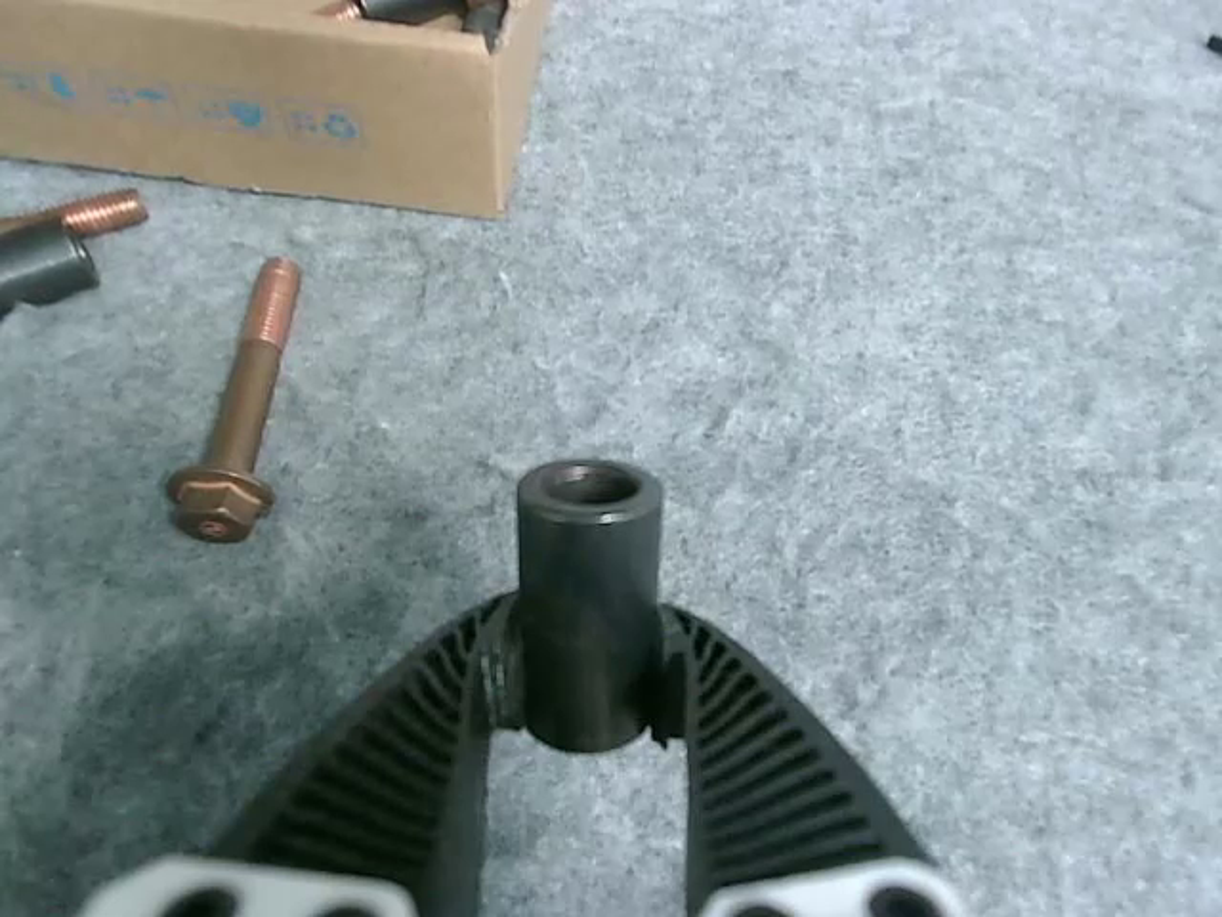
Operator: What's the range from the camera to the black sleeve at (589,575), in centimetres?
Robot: Approx. 11.2 cm
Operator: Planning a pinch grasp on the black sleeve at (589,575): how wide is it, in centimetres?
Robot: Approx. 1.9 cm
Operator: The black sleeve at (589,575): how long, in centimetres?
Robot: Approx. 4.1 cm
